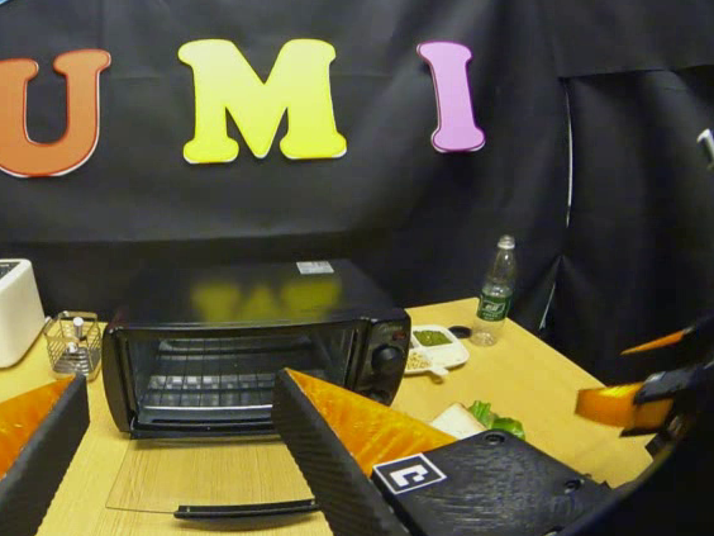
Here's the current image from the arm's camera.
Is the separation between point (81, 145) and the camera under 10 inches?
No.
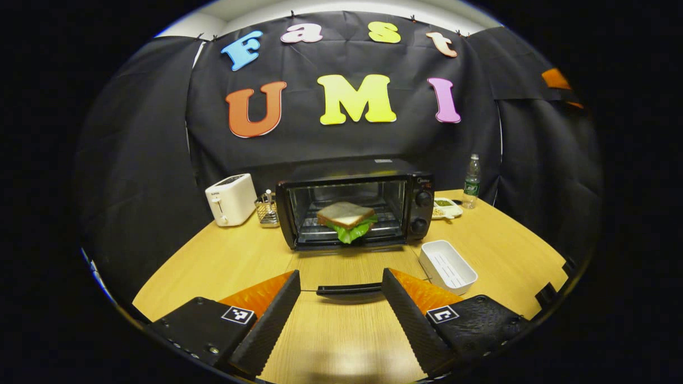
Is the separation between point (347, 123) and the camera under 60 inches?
Yes.
